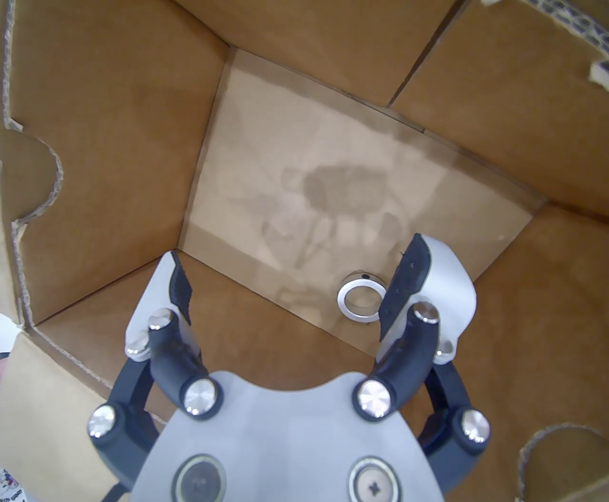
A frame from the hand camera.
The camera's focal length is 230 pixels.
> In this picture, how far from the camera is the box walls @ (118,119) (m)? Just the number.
0.14
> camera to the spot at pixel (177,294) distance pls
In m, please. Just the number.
0.09
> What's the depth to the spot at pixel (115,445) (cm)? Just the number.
6
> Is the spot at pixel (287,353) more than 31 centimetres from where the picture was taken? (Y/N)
N
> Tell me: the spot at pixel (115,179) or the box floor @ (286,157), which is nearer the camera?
spot at pixel (115,179)
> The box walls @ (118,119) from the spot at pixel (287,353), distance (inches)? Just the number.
9
